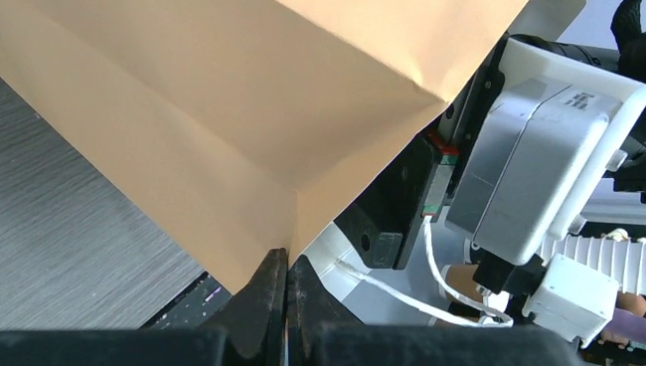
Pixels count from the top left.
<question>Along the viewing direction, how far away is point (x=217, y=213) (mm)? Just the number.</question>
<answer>150</answer>
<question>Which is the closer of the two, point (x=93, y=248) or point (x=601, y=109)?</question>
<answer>point (x=601, y=109)</answer>
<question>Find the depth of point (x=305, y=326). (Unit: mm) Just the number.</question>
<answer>78</answer>
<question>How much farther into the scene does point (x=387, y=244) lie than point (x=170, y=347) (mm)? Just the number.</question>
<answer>154</answer>
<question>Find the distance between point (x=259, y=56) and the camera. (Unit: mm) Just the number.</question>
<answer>110</answer>
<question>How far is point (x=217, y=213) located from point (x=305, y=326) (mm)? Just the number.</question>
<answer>81</answer>
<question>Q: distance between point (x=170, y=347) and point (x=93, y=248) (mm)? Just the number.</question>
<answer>312</answer>
